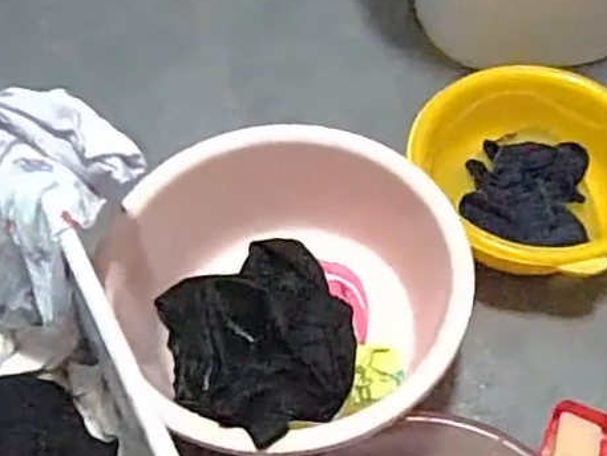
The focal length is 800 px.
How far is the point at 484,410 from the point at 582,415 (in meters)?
0.106

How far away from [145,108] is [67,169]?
59.4 centimetres

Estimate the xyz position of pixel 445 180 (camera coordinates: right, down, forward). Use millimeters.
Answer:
(188, -61, 1042)

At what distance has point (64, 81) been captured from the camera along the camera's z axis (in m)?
1.325

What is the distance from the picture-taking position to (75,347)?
0.870 m

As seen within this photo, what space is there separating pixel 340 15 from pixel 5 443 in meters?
0.848

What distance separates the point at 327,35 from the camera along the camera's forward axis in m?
1.309

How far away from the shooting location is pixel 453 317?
78.6cm

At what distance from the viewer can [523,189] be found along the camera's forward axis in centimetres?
102.8

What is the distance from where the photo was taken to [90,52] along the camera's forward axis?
134.6 centimetres

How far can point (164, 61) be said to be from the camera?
1329 millimetres

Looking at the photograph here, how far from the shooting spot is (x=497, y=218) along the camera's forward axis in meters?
1.019

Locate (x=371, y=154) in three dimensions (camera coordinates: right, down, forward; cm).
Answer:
(8.0, -8.2, 91.9)

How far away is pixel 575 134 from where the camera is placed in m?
1.035

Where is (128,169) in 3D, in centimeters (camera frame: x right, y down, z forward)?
(-16.2, -5.3, 75.9)
